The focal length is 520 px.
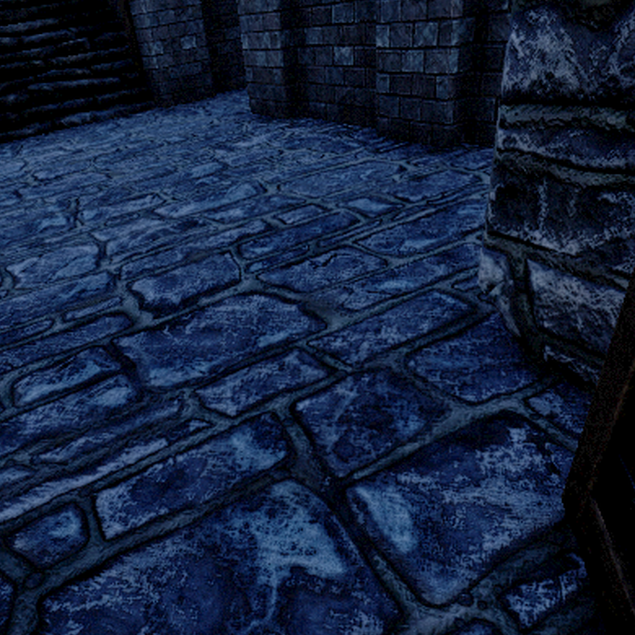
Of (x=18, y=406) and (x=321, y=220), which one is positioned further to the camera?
(x=321, y=220)

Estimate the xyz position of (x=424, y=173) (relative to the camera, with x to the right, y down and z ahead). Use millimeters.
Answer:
(798, -1087, 4395)

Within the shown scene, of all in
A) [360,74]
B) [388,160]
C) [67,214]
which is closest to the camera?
[67,214]

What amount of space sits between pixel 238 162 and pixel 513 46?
3.87m

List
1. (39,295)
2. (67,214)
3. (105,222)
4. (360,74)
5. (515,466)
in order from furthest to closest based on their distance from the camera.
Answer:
(360,74) > (67,214) > (105,222) > (39,295) > (515,466)

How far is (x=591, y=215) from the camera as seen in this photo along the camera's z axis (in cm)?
174

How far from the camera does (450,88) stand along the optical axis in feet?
15.6

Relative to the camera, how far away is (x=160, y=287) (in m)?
2.98

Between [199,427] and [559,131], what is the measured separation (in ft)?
4.94

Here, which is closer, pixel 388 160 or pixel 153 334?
pixel 153 334

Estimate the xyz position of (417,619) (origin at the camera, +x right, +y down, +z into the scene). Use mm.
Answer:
(242, 739, 1220)

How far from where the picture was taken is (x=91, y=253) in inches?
140

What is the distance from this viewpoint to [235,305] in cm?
272

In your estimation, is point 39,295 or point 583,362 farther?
point 39,295

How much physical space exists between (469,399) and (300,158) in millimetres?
3787

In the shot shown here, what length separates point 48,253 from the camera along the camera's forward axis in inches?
143

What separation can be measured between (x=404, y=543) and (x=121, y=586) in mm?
798

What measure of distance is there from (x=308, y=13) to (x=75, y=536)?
6310 millimetres

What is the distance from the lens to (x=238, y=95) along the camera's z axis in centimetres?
938

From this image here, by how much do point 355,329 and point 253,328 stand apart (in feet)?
1.60

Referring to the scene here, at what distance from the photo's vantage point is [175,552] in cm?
140

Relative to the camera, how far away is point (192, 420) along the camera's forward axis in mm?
1919

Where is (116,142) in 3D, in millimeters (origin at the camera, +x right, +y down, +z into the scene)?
(-2695, -2277, 6990)
